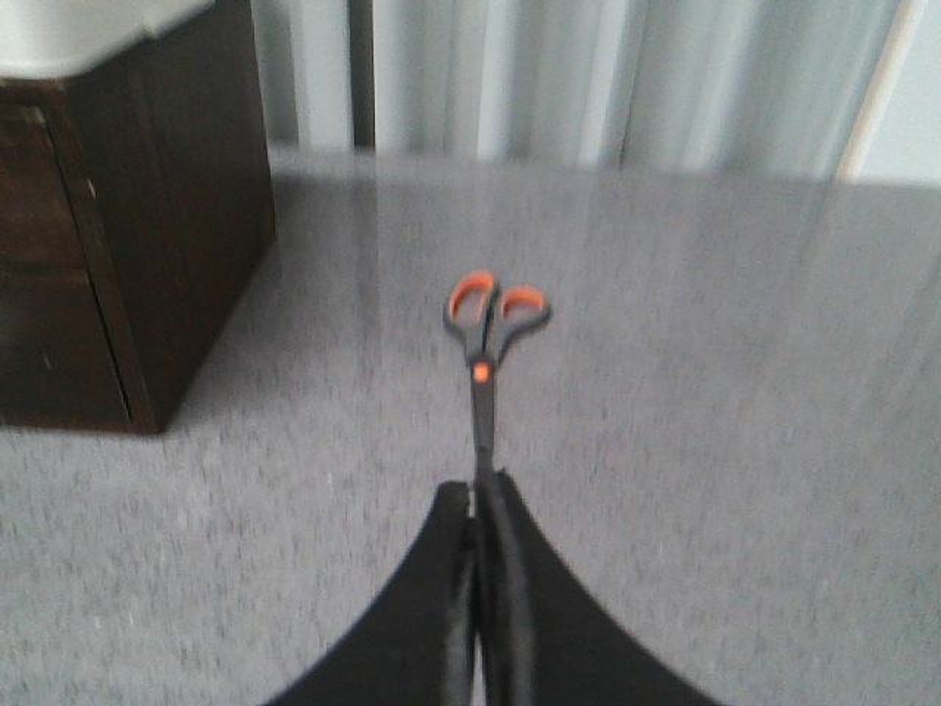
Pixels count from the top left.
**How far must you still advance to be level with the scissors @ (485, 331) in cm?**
Counting only the direction the gripper points, the scissors @ (485, 331) is ahead of the jaw tips by 38.3 centimetres.

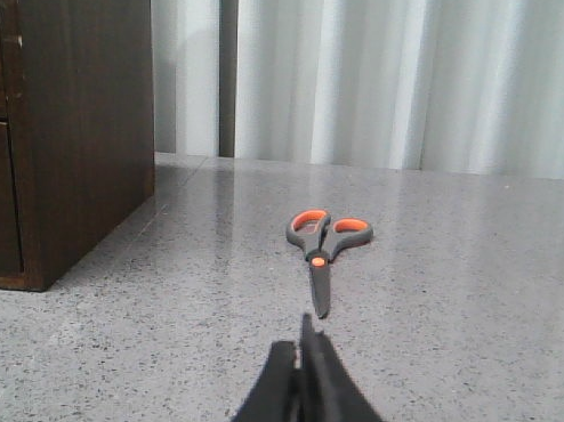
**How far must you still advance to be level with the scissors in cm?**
Counting only the direction the gripper points, the scissors is ahead of the jaw tips by 33.3 centimetres.

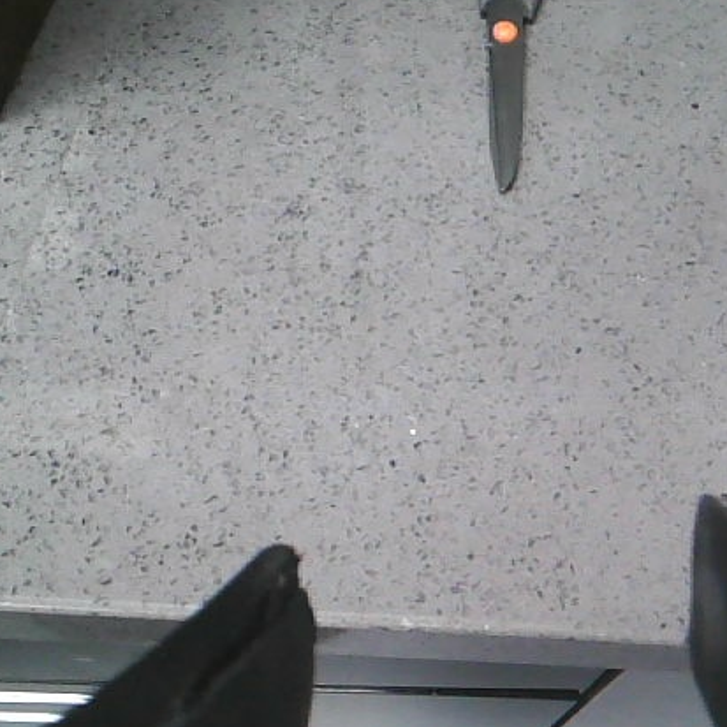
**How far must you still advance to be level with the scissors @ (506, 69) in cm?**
Counting only the direction the gripper points, the scissors @ (506, 69) is ahead of the jaw tips by 27.1 centimetres.

